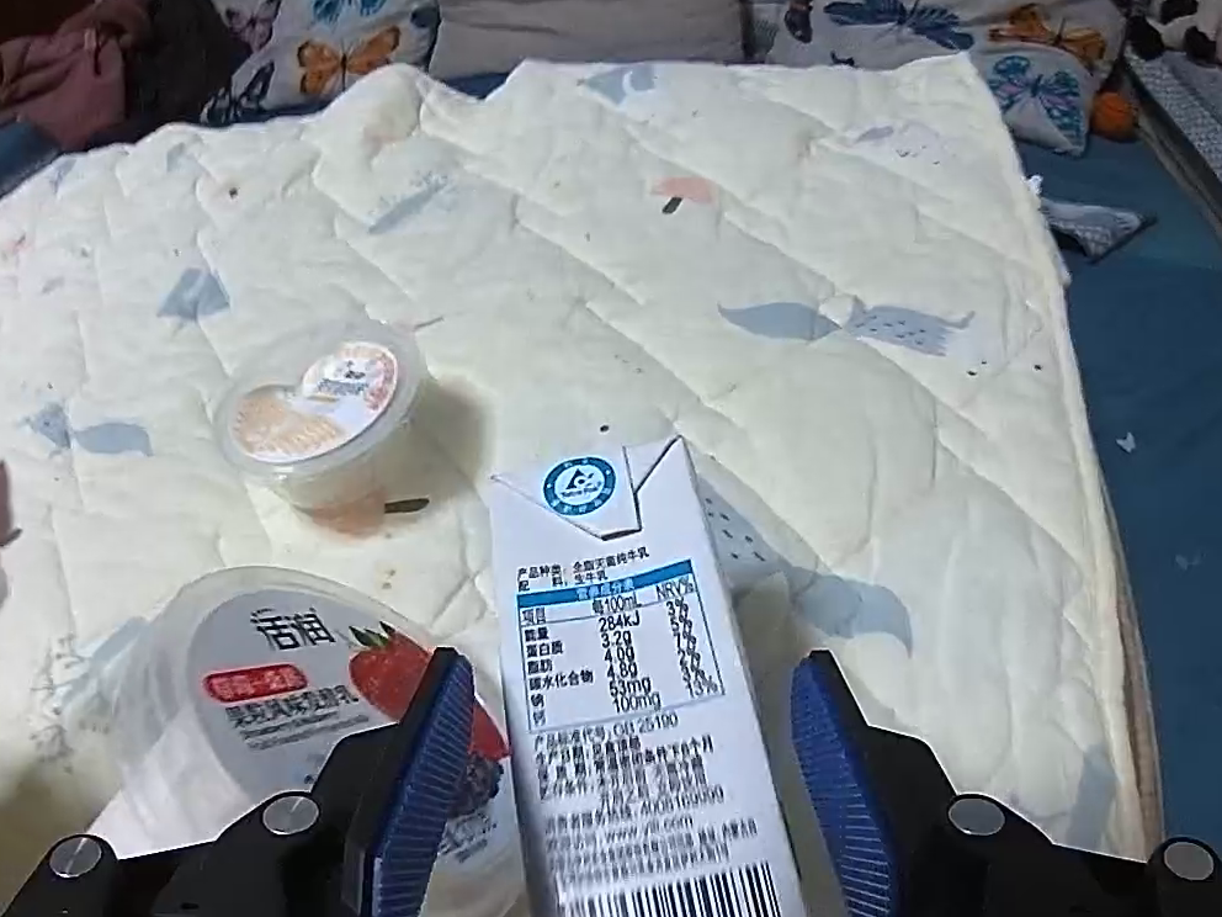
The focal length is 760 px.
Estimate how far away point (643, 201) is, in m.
0.326
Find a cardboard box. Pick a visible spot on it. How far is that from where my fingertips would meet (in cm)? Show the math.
Where the fingertips would meet: at (637, 683), depth ≈ 12.9 cm
Cardboard box: at (669, 911), depth ≈ 9.5 cm
Ahead = object depth − fingertip depth = 9.5 − 12.9 = -3.4 cm
Right of the fingertips ≈ 0.4 cm
Down from the fingertips ≈ 2.5 cm
Total distance = √(ahead² + right² + down²) = √((-3.4)² + 0.4² + 2.5²) = 4.2 cm
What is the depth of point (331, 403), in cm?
21.5
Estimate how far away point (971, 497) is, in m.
0.215
